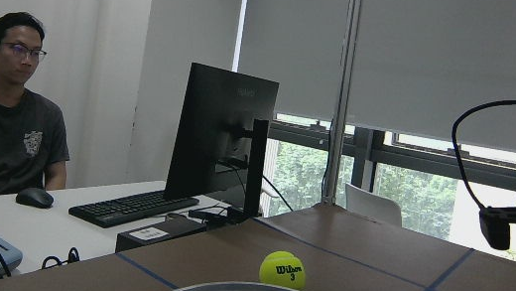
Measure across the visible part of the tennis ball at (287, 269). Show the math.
True span: about 6.4 cm
Edges: (261, 264), (304, 272)
Span in the image = sqrt((304 - 261)^2 + (272 - 264)^2) = 44 px
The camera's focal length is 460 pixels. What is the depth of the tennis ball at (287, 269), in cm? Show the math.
Distance = focal length * true span / span in the image = 460 * 6.4 / 44 = 66.9 cm
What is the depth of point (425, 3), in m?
2.33
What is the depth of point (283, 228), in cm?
105.0
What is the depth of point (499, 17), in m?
2.14
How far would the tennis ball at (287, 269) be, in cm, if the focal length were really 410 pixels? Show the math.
Distance = focal length * true span / span in the image = 410 * 6.4 / 44 = 59.6 cm
